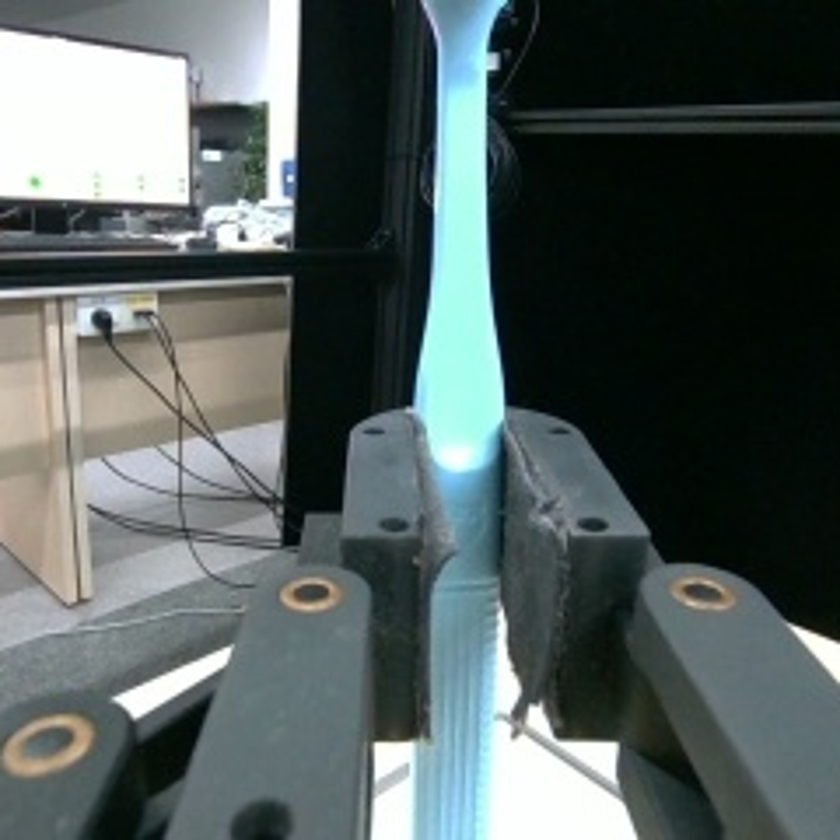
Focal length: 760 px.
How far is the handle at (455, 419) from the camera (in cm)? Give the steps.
Actual span ~ 1.0 cm
Opposite edges: (421, 419), (502, 420)
Span in pixels = sqrt((502 - 421)**2 + (420 - 419)**2) = 81 px
Distance from the camera = focal length * actual span / span in pixels = 760 * 1.0 / 81 = 9.4 cm
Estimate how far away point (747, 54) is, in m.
0.994
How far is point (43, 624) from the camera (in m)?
1.568
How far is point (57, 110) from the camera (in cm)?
160.0
